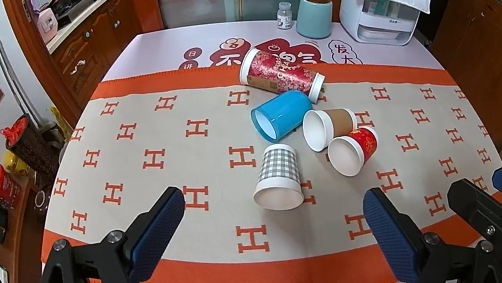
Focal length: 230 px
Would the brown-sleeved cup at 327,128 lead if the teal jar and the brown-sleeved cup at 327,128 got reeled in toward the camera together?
Yes
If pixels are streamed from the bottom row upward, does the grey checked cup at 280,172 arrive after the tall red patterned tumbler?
No
